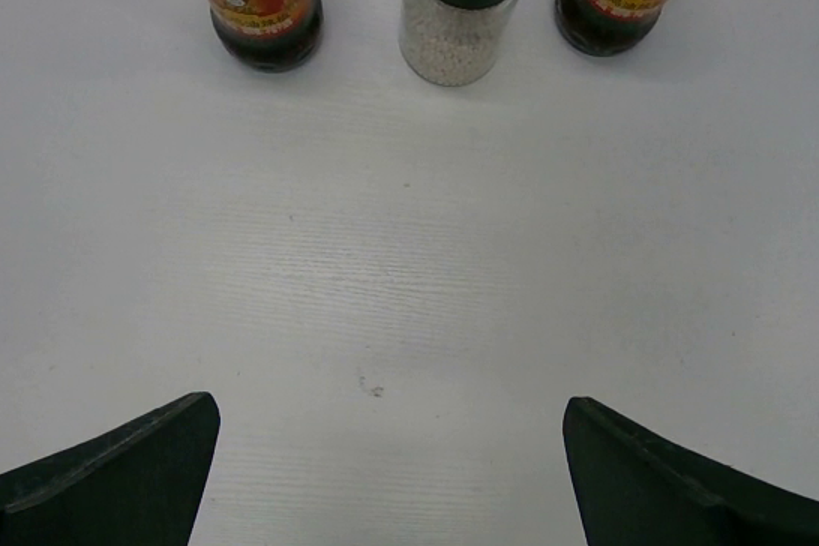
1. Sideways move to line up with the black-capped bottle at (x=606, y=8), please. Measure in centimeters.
11.5 cm right, more or less.
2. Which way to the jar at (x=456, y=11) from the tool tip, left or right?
Easy: right.
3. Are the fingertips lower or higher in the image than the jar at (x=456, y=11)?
In the image, the fingertips appear lower than the jar at (x=456, y=11).
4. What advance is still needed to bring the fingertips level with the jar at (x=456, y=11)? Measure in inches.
Approx. 8.9 in.
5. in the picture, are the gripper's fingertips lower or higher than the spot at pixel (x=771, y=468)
In the picture, the gripper's fingertips appear higher than the spot at pixel (x=771, y=468).
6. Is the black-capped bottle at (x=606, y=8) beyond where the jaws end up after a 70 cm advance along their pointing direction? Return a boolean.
False
